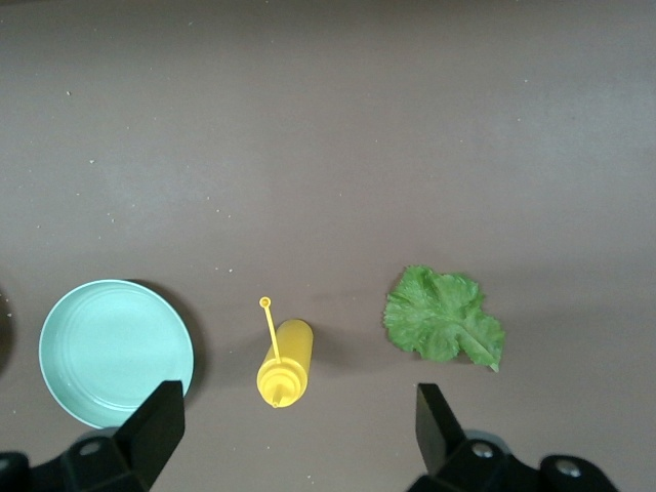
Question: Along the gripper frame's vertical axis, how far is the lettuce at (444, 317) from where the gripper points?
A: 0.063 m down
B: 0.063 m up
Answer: A

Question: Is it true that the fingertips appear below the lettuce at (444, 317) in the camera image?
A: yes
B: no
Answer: A

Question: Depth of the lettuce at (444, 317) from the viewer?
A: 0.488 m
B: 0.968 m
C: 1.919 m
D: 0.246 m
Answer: A

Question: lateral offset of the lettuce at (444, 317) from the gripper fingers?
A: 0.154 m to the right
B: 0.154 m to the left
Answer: A

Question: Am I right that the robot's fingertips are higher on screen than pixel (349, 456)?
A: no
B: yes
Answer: B

